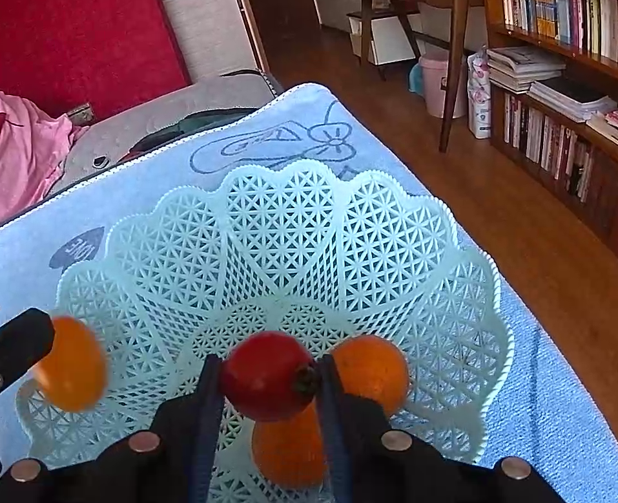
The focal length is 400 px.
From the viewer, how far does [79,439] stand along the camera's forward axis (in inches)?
5.38

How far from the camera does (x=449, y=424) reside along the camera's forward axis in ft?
0.42

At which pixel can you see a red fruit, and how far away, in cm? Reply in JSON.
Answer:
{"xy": [268, 385], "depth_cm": 10.7}

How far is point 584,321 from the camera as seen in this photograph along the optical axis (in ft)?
3.02

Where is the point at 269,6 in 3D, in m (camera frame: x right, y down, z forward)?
(-0.426, -3.177, 4.437)

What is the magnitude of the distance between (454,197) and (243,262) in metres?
1.36

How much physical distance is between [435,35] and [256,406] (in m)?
2.69

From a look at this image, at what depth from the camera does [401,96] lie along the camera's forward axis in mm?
2296

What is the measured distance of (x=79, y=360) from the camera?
0.14 metres

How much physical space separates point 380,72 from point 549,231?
5.994 ft

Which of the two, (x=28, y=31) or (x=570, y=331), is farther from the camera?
(x=28, y=31)

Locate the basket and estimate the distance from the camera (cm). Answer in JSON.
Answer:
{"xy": [290, 246], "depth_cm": 23.7}

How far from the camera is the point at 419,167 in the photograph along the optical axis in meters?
1.65

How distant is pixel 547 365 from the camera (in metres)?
0.17

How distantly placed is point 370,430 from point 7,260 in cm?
43.3

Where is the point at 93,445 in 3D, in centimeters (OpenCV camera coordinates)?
(-9.2, 8.5, 13.9)

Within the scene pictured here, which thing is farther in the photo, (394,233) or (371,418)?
(394,233)

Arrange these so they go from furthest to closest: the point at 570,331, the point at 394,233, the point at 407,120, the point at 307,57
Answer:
the point at 307,57 > the point at 407,120 > the point at 570,331 > the point at 394,233

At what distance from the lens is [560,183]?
133.7 centimetres
